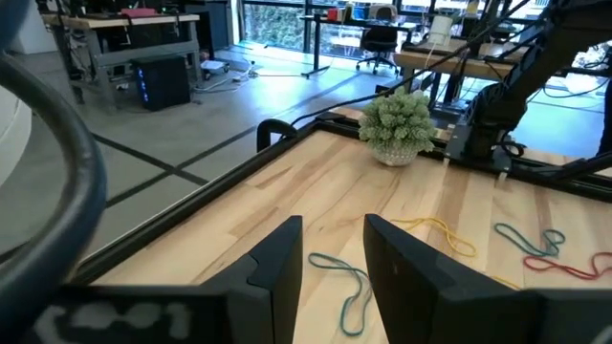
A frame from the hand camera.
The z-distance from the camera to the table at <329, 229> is 46.0 centimeters.
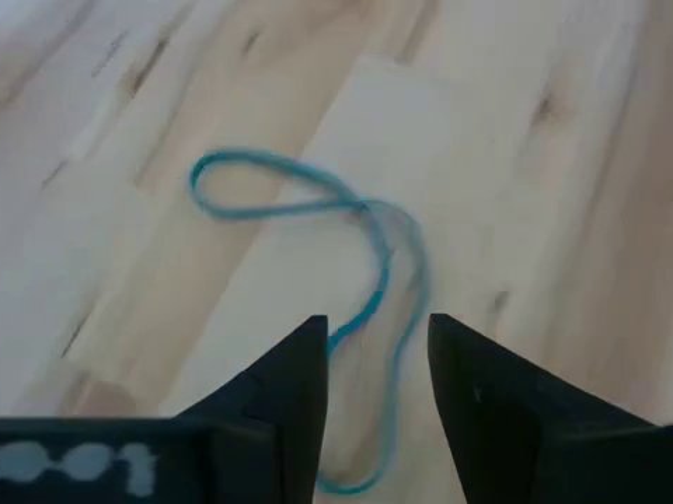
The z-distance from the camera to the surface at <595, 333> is 13.2 centimeters.
